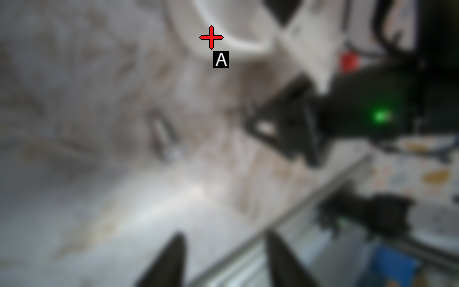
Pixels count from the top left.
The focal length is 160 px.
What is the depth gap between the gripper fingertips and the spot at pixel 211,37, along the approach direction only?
0.092 m

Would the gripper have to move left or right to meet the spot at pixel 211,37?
Left

